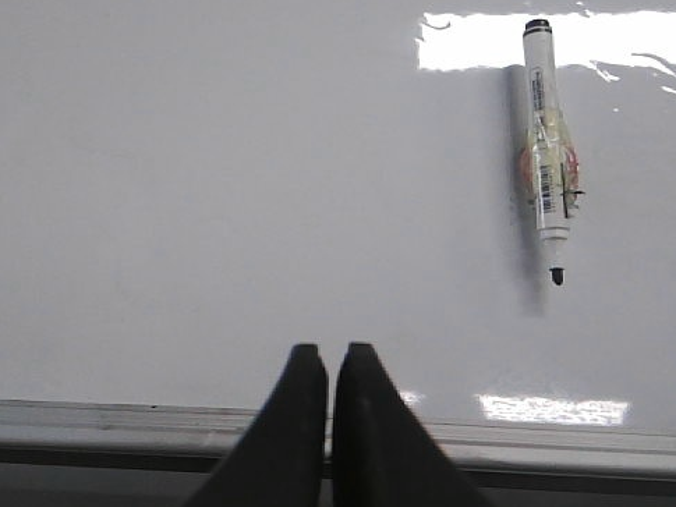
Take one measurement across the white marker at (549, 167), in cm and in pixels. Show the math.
True size ≈ 13.2 cm
Opposite edges: (532, 21), (563, 274)
Apparent size = √((563 - 532)² + (274 - 21)²) = 255 px
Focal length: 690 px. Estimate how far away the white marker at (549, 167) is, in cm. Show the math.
Distance from the camera = focal length · true size / apparent size = 690 · 13.2 / 255 = 35.7 cm
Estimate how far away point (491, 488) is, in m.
0.32
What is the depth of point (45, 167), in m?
0.36
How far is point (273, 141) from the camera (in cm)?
36.4
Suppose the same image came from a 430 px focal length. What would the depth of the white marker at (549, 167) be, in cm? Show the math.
Distance from the camera = focal length · true size / apparent size = 430 · 13.2 / 255 = 22.3 cm
